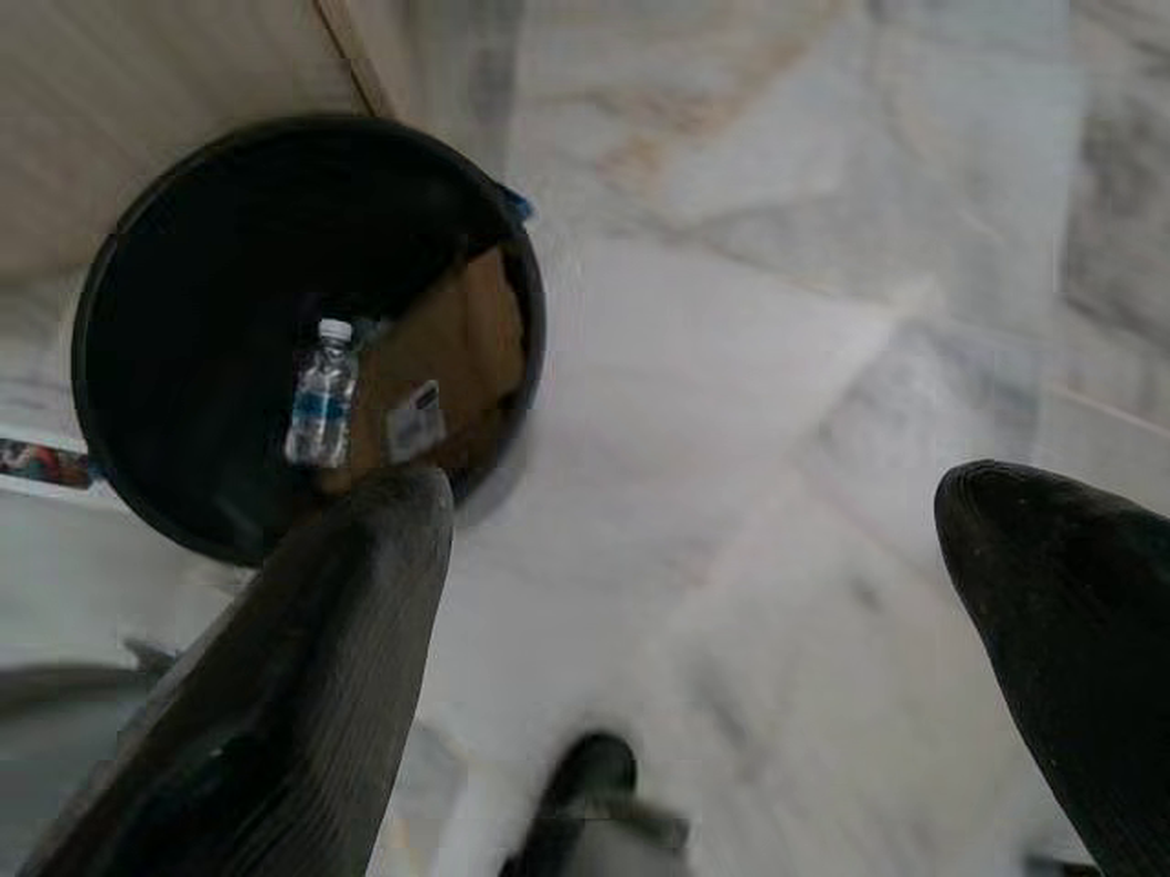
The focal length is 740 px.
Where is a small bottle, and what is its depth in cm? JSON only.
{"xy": [319, 428], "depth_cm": 64.8}
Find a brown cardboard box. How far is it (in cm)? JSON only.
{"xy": [461, 337], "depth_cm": 53.8}
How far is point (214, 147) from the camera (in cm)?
46.7
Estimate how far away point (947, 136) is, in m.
0.752
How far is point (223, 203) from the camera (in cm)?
50.3
